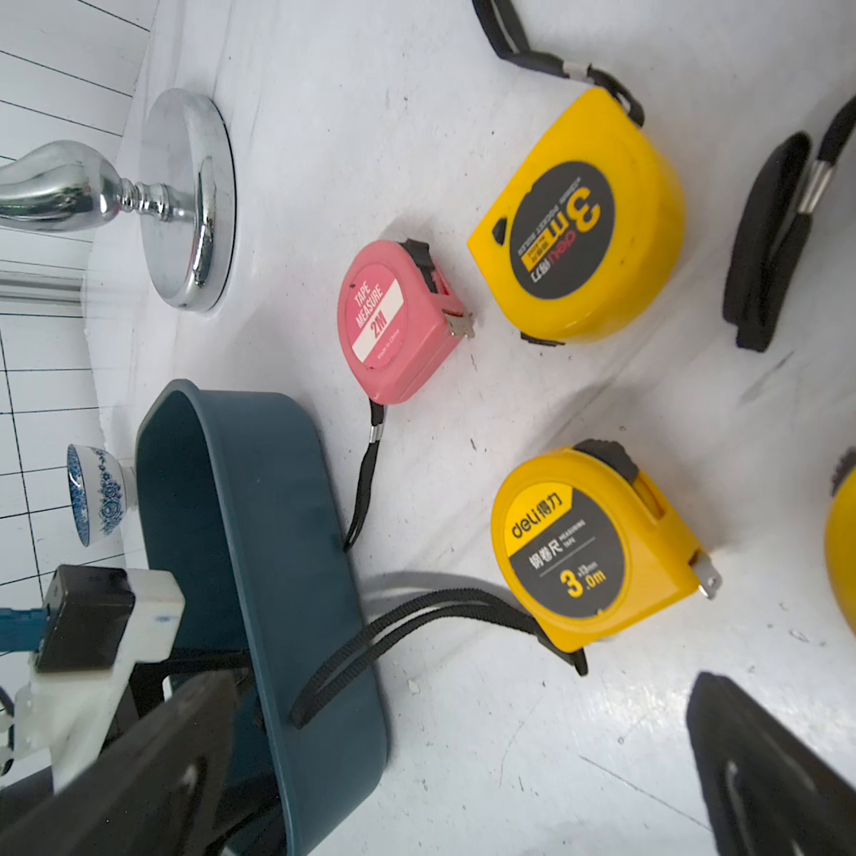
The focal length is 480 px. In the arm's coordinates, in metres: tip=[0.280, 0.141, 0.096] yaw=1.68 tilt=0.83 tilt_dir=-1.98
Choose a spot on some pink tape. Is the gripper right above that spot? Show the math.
Pink tape: at (394, 327)
Spot straight below the gripper: (607, 604)
Offset right in the picture ≈ -0.097 m
Offset up in the picture ≈ 0.080 m
Picture right, in the arm's axes = (cos(yaw), sin(yaw)) = (cos(1.68), sin(1.68)) = (-0.109, 0.994)
Picture up, in the arm's axes = (-sin(yaw), cos(yaw)) = (-0.994, -0.109)
Move = offset right × picture right + offset up × picture up = -0.097 × (-0.109, 0.994) + 0.080 × (-0.994, -0.109) = (-0.069, -0.105) m
Target = tip + move = (0.280, 0.141) + (-0.069, -0.105) = (0.211, 0.036) m
Length of the move = √((-0.069)² + (-0.105)²) = 0.126 m
Lined up (within 0.02 m)? 0.126 ≥ 0.02, so no
